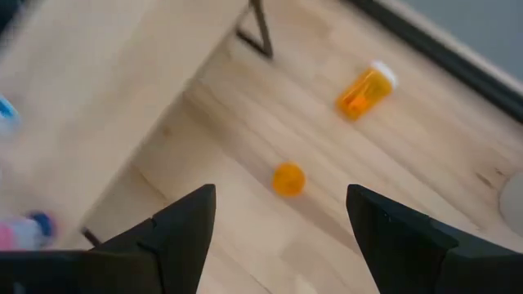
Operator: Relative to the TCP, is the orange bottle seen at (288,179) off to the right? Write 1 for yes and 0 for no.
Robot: 1
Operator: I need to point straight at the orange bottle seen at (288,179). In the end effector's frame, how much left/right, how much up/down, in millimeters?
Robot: 23 millimeters to the right, 87 millimeters down.
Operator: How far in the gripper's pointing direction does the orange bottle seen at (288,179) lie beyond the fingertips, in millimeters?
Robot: About 185 millimeters.
